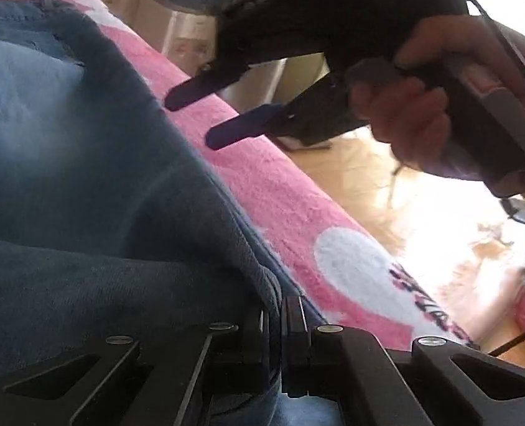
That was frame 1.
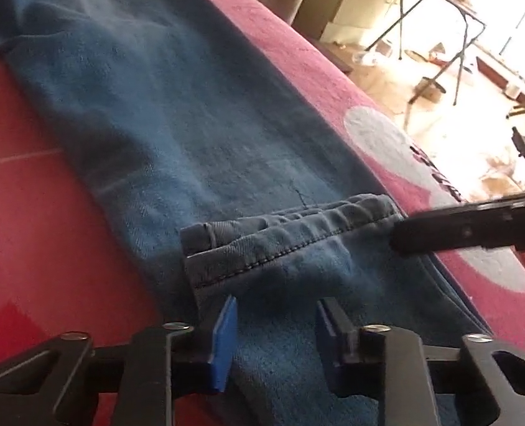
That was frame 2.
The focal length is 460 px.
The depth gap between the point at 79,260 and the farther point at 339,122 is 0.158m.
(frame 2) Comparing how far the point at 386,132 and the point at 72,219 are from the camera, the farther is the point at 386,132.
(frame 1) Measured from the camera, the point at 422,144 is 0.231m away.
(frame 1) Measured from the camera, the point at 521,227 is 1.675m away.
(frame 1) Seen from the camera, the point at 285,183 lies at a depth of 0.361m.
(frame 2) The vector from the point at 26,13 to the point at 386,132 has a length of 0.294m.
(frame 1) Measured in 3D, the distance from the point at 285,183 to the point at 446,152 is 0.156m.
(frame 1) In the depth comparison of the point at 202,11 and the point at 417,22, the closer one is the point at 417,22.
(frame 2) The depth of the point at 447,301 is 0.222m.
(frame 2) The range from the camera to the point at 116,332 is 0.174m.
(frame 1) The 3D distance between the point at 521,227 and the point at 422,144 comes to 1.736m.
